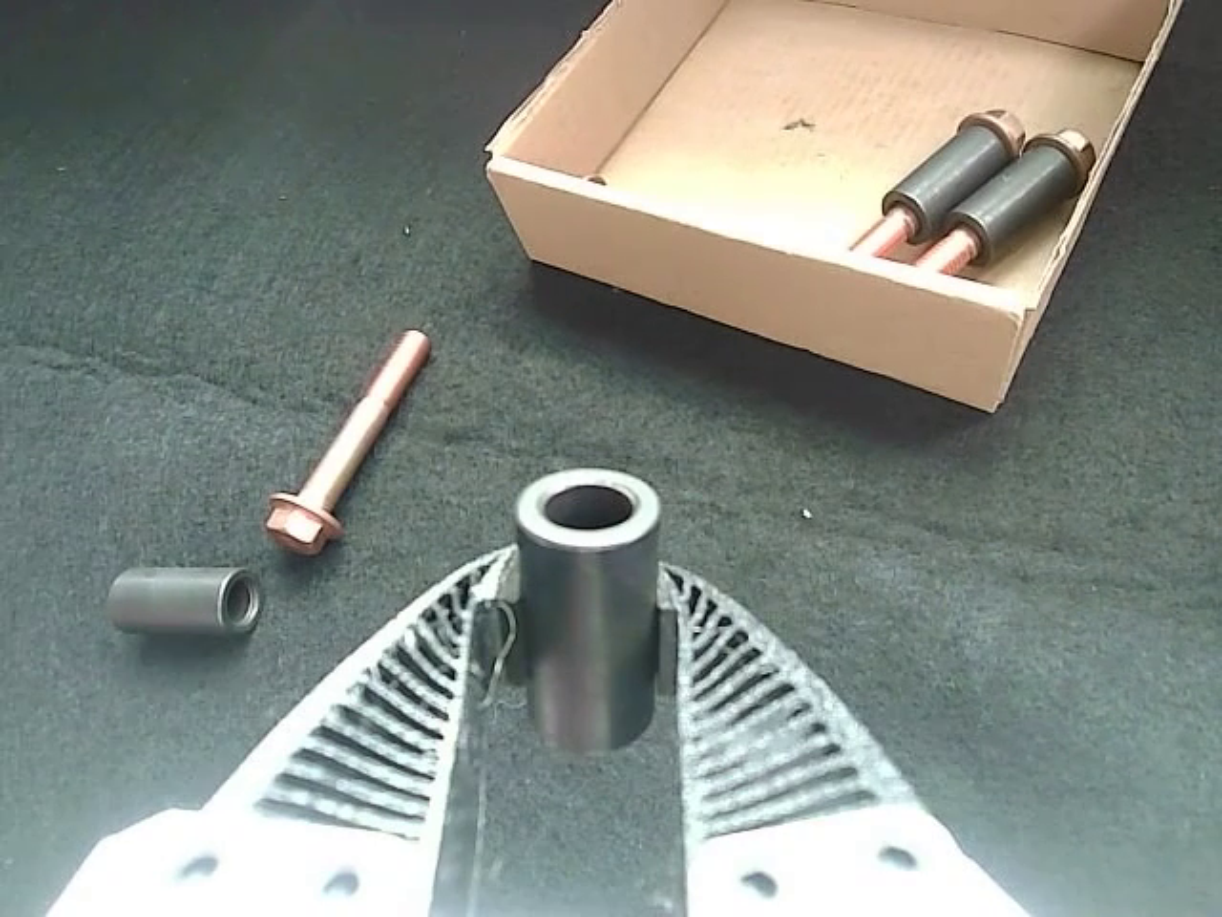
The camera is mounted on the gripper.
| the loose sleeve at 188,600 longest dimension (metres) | 0.042 |
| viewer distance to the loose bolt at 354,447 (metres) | 0.257 |
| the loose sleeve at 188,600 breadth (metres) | 0.018 |
